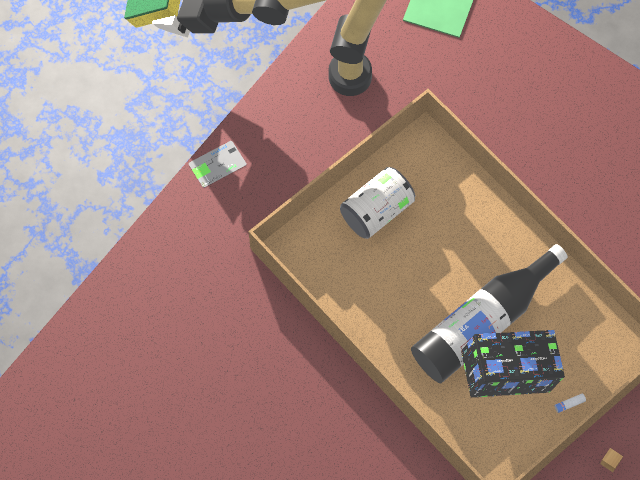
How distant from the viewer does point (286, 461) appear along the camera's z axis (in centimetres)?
302.9

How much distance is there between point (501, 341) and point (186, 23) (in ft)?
2.455

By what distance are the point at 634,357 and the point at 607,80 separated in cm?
51.2

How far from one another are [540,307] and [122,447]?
724 millimetres

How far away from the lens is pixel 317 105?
327.7 cm

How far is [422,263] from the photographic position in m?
3.157

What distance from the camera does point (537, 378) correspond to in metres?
2.960

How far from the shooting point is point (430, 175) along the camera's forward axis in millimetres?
3220

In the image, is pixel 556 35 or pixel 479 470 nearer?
pixel 479 470

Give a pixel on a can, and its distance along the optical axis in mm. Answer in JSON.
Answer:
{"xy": [377, 202], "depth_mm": 3122}

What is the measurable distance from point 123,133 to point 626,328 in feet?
4.845

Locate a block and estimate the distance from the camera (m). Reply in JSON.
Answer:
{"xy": [611, 460], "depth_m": 3.000}

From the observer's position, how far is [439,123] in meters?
3.254

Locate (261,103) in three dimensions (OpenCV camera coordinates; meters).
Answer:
(-0.102, -0.237, 3.279)

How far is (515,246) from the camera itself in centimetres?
316.8

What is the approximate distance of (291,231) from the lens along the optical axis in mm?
3181

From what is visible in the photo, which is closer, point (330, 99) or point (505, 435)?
point (505, 435)

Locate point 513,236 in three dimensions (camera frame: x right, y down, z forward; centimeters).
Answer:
(32.6, -0.6, 317.5)
